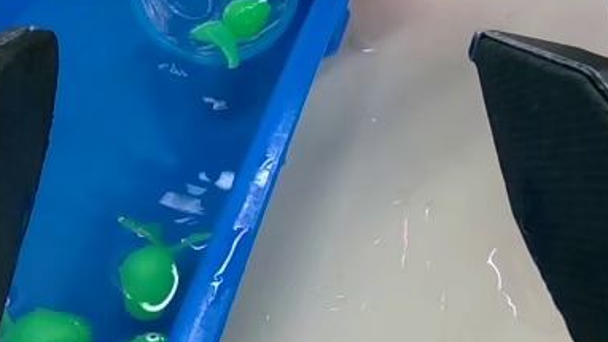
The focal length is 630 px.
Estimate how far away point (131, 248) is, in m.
0.215
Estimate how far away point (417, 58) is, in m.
0.324
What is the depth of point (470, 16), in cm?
35.6
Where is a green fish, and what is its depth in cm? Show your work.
Location: (148, 272)
Edge pixels: (147, 318), (162, 241)
Span in the image = sqrt((162 - 147)**2 + (318 - 241)**2) = 78 px
Physical span ~ 2.6 cm
Depth = focal length * physical span / span in the image = 630 * 2.6 / 78 = 21.0 cm
